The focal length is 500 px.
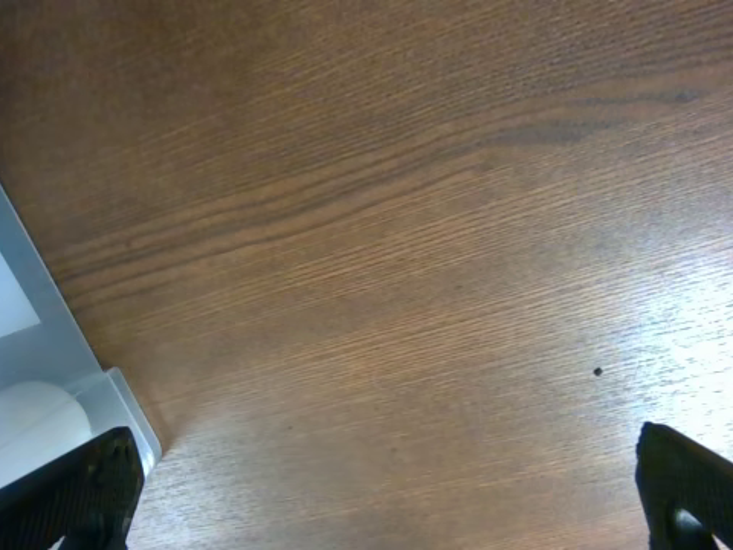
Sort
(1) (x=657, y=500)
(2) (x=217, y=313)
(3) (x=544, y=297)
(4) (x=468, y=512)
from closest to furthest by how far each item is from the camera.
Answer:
1. (1) (x=657, y=500)
2. (3) (x=544, y=297)
3. (2) (x=217, y=313)
4. (4) (x=468, y=512)

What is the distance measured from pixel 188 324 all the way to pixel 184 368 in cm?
2.9

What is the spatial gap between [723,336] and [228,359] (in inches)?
10.58

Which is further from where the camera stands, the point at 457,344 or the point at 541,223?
the point at 457,344

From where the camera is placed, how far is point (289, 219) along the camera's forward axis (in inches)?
10.22

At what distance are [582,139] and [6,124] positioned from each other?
0.293m

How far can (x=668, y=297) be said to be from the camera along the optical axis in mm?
249

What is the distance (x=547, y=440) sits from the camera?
281 millimetres

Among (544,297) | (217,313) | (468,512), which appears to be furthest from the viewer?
(468,512)

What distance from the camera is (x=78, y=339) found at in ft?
0.963

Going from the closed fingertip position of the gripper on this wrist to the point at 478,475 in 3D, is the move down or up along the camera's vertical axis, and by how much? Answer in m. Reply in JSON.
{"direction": "down", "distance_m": 0.085}

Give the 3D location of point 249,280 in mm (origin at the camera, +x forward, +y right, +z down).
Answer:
(272, -63, 3)

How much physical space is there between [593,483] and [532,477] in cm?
3.5

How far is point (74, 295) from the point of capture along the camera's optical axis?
288 millimetres

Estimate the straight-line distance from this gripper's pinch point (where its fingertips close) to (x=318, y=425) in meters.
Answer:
0.210

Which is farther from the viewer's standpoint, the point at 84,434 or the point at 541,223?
the point at 84,434

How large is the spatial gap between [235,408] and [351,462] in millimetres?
77

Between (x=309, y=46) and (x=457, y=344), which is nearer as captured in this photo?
(x=309, y=46)

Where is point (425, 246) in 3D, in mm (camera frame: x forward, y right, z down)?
(256, 31, -15)

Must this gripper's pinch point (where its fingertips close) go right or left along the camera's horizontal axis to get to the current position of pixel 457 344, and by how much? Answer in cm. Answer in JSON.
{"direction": "right", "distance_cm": 4.8}

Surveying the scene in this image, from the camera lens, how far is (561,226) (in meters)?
0.245

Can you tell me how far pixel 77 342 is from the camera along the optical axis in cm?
29.4

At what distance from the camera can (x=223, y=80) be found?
9.55 inches

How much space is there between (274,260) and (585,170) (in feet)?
0.538

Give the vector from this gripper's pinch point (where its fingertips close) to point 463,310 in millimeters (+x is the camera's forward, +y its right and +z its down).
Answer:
(169, 50, -15)

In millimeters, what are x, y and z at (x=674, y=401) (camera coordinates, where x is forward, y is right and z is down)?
(265, 168, 69)

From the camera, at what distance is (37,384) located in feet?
0.995
